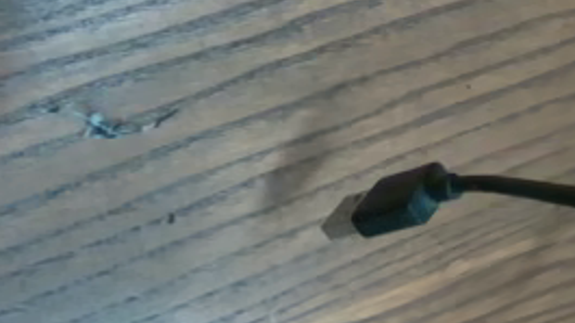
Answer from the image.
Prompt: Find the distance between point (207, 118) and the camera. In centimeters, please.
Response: 18.3 centimeters.

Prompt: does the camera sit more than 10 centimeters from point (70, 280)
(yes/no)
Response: yes

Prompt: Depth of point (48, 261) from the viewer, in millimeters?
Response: The depth is 176 millimeters.

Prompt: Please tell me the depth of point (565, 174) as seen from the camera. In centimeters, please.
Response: Its depth is about 23.5 centimeters.

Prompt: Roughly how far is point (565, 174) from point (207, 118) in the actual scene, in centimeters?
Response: Straight line: 12.9 centimeters.

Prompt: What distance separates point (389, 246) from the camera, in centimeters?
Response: Close to 21.3 centimeters.

